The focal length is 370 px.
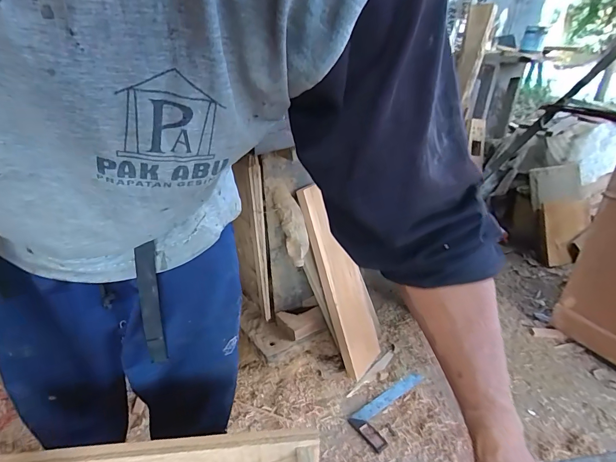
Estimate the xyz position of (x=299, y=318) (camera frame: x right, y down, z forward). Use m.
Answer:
(-0.032, 0.298, 1.224)

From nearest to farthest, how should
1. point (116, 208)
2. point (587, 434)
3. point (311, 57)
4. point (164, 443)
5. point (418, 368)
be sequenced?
point (311, 57) → point (116, 208) → point (164, 443) → point (587, 434) → point (418, 368)

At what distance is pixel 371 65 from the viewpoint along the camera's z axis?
24.3 cm

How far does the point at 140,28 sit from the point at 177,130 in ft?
0.202

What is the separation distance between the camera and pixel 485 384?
0.337 meters

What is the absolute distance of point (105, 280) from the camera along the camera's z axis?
0.449 m

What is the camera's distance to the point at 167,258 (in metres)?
0.448

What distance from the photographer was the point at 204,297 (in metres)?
0.507

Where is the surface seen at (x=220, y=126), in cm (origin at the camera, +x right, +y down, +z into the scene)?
(-6.0, -7.0, 24.6)

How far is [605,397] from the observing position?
46.58 inches

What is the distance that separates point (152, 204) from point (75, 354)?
376mm

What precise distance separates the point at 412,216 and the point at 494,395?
180 mm

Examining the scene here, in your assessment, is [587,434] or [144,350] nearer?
[144,350]

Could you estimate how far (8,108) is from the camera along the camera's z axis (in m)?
0.203

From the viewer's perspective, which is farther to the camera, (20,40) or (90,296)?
(90,296)

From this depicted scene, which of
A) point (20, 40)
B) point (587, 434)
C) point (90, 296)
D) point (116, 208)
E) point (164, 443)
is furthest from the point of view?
point (587, 434)

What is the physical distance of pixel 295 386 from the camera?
1159mm

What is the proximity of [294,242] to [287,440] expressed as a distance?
0.664 metres

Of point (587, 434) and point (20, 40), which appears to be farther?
point (587, 434)

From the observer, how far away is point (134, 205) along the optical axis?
281 mm

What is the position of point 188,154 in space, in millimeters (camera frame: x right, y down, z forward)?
(-85, -54, 252)

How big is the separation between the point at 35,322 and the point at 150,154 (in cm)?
39.4

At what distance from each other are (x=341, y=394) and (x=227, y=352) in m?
0.743
